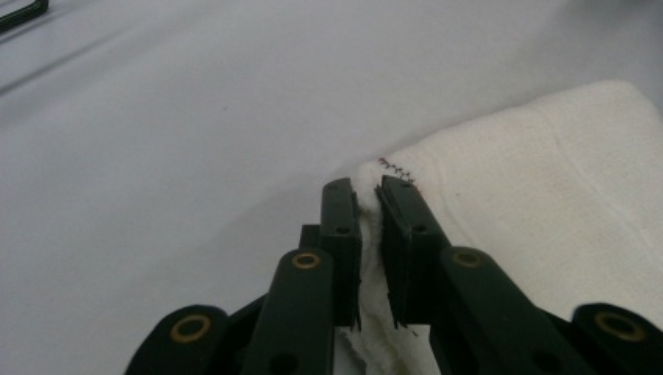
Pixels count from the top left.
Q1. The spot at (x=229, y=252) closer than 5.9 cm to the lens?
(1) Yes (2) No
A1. 2

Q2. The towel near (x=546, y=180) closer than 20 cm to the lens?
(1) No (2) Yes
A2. 2

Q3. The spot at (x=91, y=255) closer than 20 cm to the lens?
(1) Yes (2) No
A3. 1

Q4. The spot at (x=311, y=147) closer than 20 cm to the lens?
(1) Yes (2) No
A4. 1

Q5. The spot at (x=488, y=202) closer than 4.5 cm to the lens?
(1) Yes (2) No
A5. 2

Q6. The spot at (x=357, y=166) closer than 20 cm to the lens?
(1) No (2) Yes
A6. 2

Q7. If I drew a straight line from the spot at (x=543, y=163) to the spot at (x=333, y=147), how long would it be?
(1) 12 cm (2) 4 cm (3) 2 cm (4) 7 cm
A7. 4

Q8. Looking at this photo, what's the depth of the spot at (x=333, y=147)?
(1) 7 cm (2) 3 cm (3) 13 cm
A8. 3

